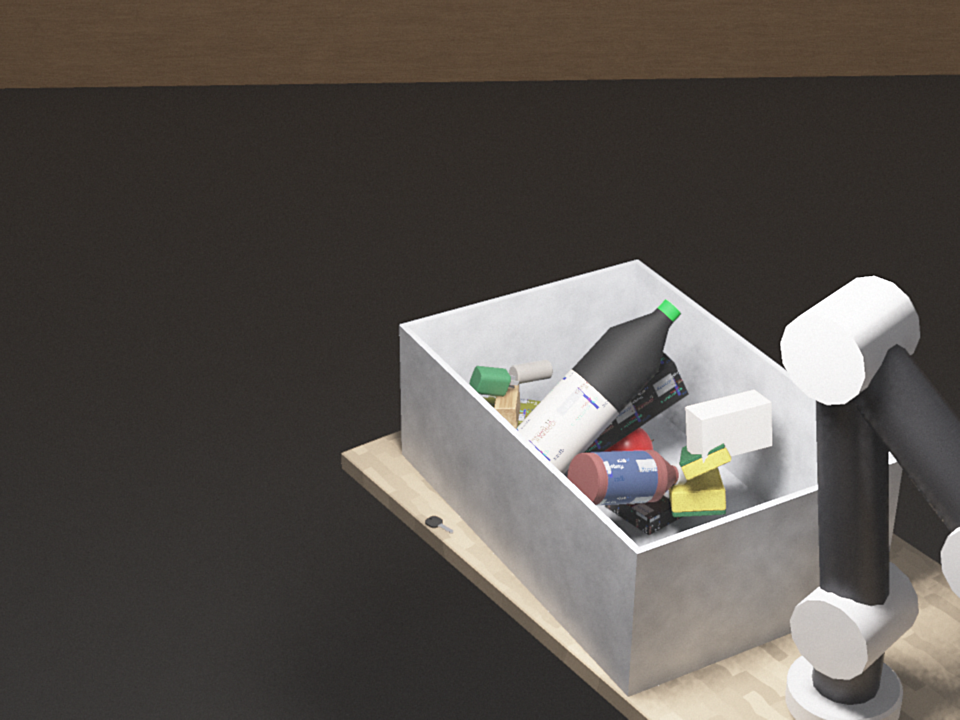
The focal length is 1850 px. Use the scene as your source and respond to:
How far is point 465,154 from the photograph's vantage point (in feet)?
17.90

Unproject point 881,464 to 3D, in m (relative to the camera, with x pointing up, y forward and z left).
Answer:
(-0.116, 2.052, -0.446)

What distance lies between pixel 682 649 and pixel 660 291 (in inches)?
24.95

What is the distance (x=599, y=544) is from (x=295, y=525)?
175.2 centimetres

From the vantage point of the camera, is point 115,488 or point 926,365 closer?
point 115,488

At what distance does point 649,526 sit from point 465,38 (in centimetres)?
356.4

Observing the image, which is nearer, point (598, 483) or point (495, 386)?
point (598, 483)

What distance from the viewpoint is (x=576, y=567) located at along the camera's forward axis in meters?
2.29

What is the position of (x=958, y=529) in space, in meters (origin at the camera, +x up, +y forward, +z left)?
(-0.180, 1.956, -0.507)

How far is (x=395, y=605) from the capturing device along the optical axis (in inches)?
144.06

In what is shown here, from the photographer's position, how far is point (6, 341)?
4520 mm

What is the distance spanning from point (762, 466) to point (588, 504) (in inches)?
17.66

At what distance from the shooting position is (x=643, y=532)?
8.326 feet

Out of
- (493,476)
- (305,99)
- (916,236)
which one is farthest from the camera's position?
(305,99)

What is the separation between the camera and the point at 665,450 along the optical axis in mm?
2709

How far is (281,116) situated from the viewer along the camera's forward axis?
568.2cm

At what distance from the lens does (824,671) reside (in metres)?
2.16
